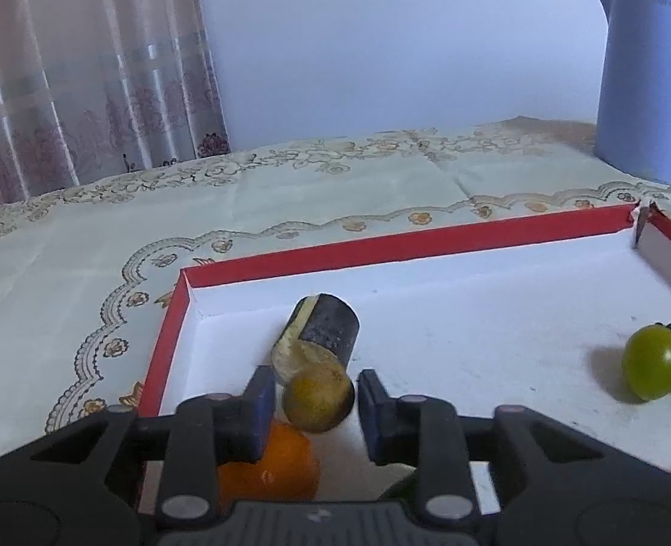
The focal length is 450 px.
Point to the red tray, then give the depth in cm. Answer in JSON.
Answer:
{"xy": [391, 247], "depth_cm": 25.7}

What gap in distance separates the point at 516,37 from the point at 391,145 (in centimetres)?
62.9

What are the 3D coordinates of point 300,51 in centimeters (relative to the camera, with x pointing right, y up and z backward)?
(-8.4, 55.6, -103.2)

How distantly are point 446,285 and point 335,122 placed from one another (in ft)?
3.096

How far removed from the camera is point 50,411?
20.2 centimetres

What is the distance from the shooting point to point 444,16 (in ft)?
2.921

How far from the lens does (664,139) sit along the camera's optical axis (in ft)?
1.198

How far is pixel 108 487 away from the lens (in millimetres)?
64

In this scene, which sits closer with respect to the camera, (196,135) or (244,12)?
(244,12)

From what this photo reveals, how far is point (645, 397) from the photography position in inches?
6.54

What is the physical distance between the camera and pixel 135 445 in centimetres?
8.6

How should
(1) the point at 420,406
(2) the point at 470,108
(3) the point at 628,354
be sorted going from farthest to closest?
(2) the point at 470,108 → (3) the point at 628,354 → (1) the point at 420,406

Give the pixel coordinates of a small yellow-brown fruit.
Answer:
(318, 403)

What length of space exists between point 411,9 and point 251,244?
848 millimetres

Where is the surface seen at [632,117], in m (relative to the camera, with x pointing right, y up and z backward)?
(0.318, 0.163, -0.383)

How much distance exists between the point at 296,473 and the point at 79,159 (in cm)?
88.9

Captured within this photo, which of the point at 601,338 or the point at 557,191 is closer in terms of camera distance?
the point at 601,338

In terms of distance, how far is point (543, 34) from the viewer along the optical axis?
33.15 inches

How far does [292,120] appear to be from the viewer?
1.144m
